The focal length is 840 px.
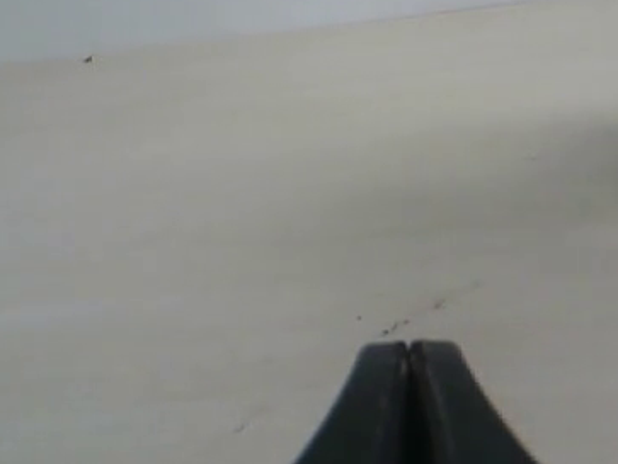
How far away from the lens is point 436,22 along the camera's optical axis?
65.0 cm

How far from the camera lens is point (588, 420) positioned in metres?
0.315

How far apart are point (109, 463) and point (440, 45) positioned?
393 mm

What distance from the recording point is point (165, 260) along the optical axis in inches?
17.57

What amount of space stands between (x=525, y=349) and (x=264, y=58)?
1.205 ft

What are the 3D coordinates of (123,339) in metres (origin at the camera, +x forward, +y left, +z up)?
(0.404, 0.085, -0.049)

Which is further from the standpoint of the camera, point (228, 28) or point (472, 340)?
point (228, 28)

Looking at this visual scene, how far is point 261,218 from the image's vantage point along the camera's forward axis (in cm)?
46.2

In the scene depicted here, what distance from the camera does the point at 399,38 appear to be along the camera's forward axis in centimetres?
63.7

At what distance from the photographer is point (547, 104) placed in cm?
51.5

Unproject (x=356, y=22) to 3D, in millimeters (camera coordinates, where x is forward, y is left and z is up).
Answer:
(671, -38, 170)

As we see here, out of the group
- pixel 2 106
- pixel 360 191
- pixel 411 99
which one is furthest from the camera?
pixel 2 106

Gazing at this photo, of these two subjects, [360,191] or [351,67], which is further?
[351,67]

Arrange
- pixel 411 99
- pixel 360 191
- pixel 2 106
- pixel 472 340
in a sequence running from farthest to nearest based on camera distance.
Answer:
pixel 2 106 > pixel 411 99 > pixel 360 191 > pixel 472 340

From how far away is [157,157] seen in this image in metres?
0.542

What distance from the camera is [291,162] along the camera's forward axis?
50.9 centimetres

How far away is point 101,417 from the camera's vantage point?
367mm

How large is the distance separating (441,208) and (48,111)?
0.326 meters

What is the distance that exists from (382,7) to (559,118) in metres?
0.220

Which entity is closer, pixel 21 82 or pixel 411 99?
pixel 411 99

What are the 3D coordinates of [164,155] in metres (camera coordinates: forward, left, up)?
(0.542, 0.091, 0.049)

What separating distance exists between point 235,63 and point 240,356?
0.326 metres

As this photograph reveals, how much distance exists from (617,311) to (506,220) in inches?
3.27
